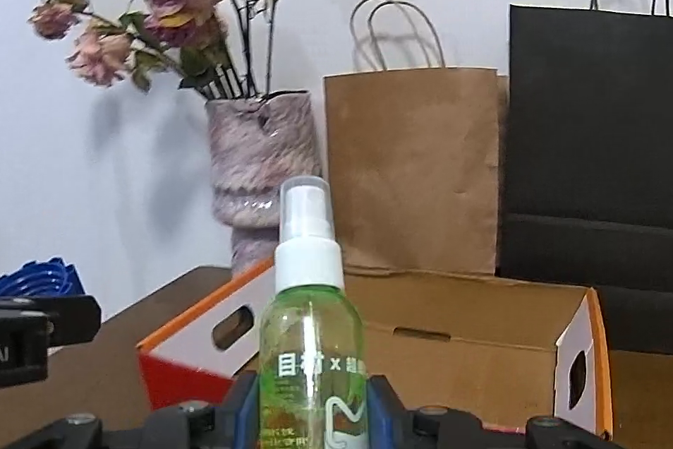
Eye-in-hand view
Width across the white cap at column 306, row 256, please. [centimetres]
1.6
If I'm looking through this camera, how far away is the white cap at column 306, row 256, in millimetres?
152
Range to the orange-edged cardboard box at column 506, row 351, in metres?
0.482
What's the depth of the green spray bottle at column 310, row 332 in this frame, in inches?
5.4
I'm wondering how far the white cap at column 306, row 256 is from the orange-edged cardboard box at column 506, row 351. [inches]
15.4
